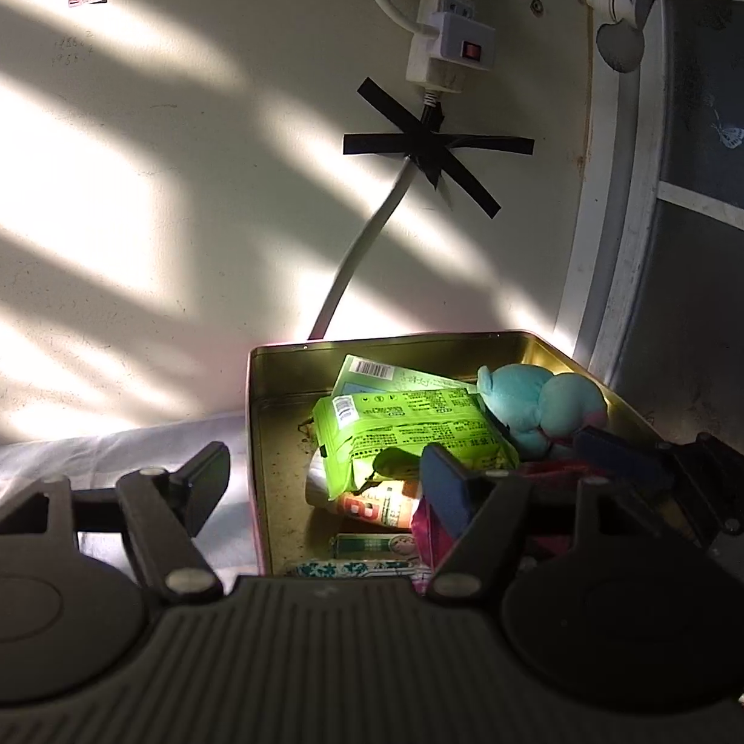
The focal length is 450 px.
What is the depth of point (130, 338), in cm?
37.8
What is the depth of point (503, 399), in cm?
32.6
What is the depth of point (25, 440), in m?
0.375
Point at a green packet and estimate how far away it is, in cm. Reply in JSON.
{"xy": [356, 428], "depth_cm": 28.6}
